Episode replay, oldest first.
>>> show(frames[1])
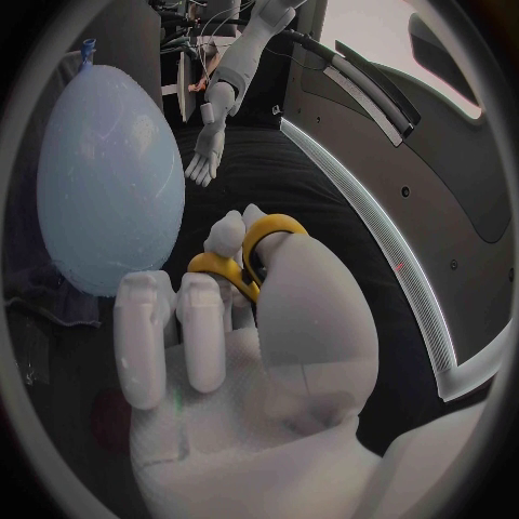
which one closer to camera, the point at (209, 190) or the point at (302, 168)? The point at (209, 190).
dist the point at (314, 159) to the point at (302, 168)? 33cm.
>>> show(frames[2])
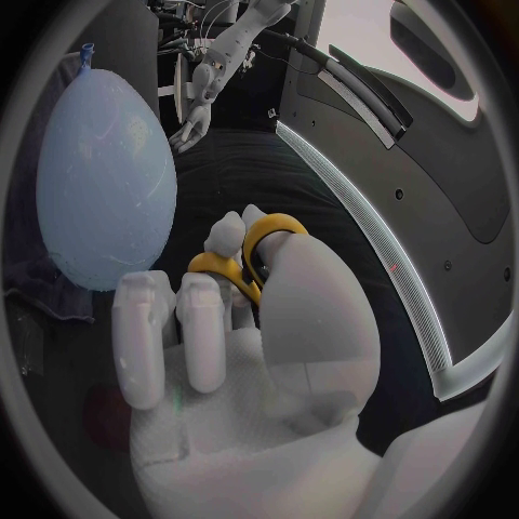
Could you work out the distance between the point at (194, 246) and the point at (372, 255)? 138cm.
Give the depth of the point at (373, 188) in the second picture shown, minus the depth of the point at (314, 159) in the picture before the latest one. -59cm.
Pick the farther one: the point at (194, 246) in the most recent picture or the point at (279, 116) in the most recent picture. The point at (279, 116) in the most recent picture.
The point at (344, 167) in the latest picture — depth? 125cm.
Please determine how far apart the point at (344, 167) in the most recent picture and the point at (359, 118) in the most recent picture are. 45cm.
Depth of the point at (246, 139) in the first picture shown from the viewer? 172cm.
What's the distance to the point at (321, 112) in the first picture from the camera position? 137cm.
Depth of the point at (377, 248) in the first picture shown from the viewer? 101cm.
